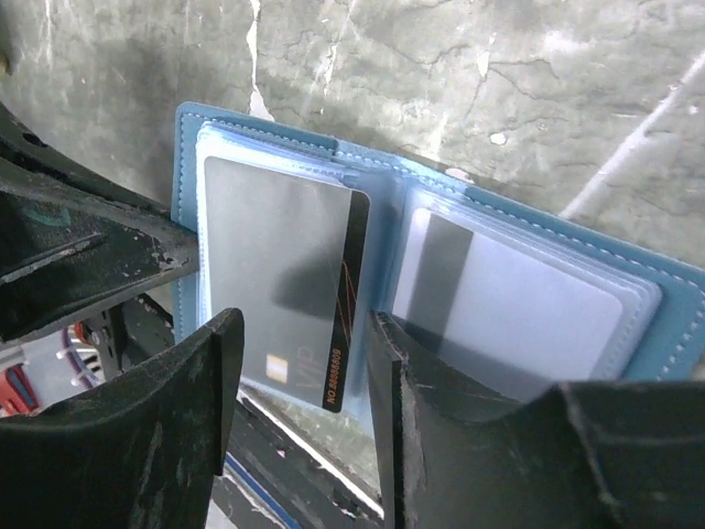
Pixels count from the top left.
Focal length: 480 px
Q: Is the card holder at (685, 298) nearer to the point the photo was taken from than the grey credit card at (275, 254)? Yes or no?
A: Yes
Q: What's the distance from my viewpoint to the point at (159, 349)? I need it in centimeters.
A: Somewhere near 30.0 cm.
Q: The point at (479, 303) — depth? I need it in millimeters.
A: Maybe 122 mm.
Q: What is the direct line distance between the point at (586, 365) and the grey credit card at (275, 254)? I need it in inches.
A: Estimated: 3.5 in.
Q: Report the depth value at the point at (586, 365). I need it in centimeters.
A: I'd say 11.1 cm.
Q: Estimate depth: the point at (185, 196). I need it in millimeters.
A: That's 163 mm.
